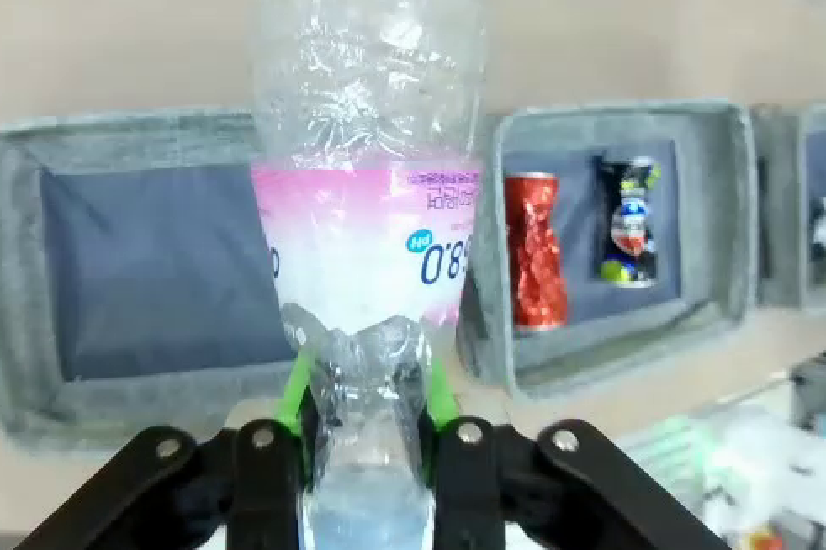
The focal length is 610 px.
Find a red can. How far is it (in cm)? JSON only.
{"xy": [539, 293], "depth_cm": 45.0}
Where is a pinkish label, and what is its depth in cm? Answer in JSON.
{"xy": [370, 243], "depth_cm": 11.0}
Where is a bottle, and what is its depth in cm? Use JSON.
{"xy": [370, 4], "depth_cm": 10.8}
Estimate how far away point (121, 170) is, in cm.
42.9
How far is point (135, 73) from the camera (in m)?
0.44
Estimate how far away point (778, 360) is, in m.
0.58
